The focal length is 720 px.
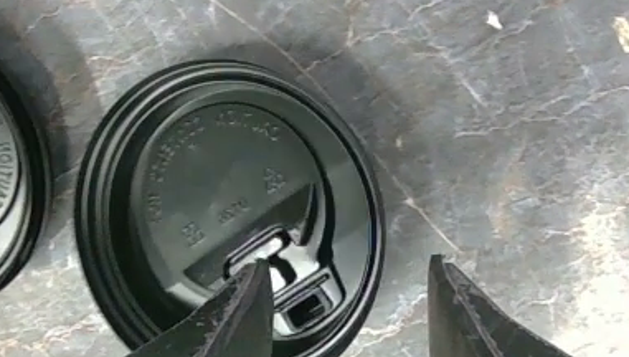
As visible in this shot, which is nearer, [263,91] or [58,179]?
[263,91]

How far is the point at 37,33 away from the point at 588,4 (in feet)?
0.520

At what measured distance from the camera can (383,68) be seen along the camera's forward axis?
19.4cm

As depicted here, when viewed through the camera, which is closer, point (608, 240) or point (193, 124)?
point (608, 240)

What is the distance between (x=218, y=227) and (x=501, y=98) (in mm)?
88

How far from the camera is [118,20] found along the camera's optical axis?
0.213 m

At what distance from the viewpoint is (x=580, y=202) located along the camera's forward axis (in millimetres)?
186

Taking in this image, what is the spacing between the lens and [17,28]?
0.223m

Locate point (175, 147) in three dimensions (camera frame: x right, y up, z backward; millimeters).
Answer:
(-40, 9, -209)

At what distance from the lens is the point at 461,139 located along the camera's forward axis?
192 mm

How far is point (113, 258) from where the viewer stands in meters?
0.215

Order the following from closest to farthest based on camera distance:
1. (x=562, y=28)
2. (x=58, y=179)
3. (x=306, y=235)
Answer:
(x=562, y=28), (x=306, y=235), (x=58, y=179)

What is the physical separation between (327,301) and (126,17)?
3.96 inches

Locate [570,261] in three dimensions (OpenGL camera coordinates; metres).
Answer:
(0.070, -0.023, -0.190)

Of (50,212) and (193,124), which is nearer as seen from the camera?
(193,124)

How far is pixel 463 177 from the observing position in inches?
7.62

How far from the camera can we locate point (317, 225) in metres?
0.200

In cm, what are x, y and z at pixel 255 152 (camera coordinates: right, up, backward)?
(-1.6, 0.7, -20.3)

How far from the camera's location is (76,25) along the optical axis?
0.217m

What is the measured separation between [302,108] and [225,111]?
0.077 feet

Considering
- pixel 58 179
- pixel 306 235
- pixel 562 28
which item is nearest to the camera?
pixel 562 28

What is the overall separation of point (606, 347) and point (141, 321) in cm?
13.4
